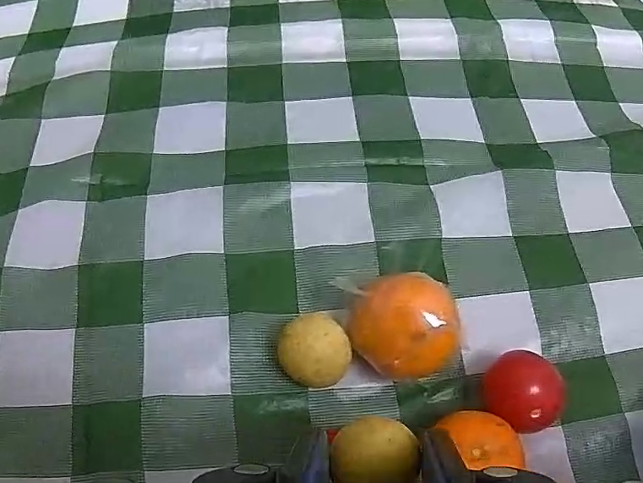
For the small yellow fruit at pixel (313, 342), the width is twenty-seven millimetres.
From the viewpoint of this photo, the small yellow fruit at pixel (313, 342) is two hundred sixteen millimetres away.
